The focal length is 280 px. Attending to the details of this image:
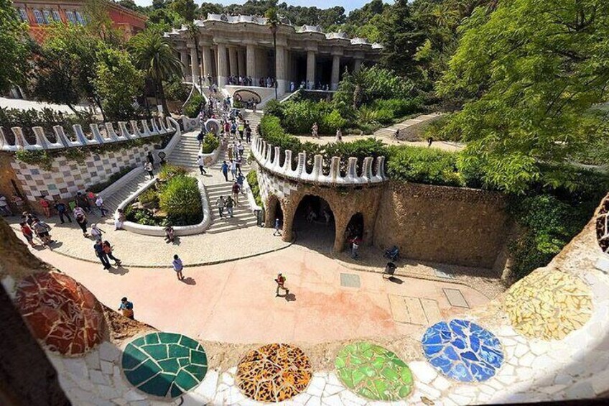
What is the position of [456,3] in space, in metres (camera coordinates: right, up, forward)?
(17.89, 23.52, 33.12)

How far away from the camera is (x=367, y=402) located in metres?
5.00

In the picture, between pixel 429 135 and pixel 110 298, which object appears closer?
pixel 110 298

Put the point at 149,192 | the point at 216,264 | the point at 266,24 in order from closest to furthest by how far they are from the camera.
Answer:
the point at 216,264
the point at 149,192
the point at 266,24

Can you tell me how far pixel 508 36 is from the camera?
10039mm

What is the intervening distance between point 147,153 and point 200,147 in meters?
4.00

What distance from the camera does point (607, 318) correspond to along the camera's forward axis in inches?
181

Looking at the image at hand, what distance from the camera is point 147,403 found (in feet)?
14.9

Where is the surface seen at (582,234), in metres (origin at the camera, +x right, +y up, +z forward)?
(5.74, -0.65, 5.80)

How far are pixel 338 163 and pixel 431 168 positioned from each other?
462cm

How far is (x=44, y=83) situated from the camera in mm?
24484

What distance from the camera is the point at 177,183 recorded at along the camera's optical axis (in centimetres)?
1702

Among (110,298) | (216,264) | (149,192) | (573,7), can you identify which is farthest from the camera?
(149,192)

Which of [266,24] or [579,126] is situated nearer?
[579,126]

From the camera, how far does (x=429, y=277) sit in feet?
45.9

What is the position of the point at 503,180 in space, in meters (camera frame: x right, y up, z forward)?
(8.13, 0.91, 11.51)

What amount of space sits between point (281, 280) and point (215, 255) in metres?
4.43

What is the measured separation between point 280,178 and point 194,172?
860cm

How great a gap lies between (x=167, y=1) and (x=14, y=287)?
101 metres

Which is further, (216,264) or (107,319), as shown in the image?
(216,264)

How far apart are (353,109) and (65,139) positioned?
923 inches

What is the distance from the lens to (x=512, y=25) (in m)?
9.67

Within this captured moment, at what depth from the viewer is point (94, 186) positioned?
19.2 meters
